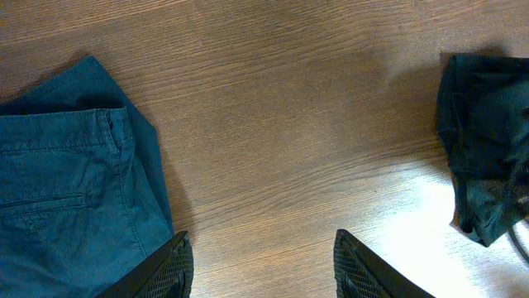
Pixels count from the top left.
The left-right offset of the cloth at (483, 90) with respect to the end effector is 10.2 inches to the right.
